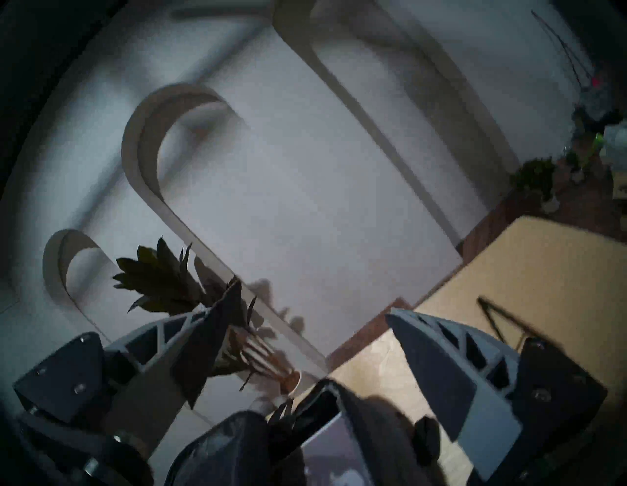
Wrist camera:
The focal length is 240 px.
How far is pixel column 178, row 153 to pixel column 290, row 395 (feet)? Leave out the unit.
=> 5.8
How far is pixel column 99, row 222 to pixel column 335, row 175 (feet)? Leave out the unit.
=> 5.2
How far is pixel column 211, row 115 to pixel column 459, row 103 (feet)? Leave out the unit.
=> 5.7
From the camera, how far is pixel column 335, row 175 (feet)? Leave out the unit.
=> 4.7
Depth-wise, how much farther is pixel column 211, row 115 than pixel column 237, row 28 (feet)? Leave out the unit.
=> 0.9
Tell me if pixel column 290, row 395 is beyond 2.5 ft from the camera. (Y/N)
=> Y.
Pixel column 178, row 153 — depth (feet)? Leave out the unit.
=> 5.0
